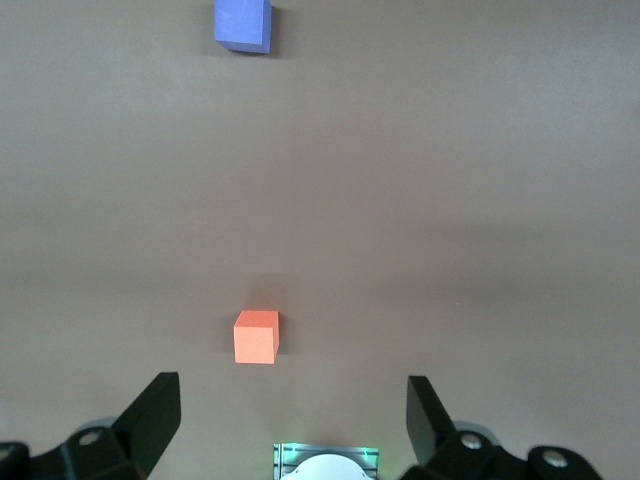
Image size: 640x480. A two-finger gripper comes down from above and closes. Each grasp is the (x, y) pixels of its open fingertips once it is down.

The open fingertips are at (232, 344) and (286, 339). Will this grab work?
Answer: Yes

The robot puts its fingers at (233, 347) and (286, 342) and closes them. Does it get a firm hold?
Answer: Yes

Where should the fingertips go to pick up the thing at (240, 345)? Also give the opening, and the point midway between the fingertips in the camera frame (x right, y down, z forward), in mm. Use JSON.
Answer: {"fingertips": [[232, 334], [284, 335]], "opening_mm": 83, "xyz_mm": [-103, 150, 619]}

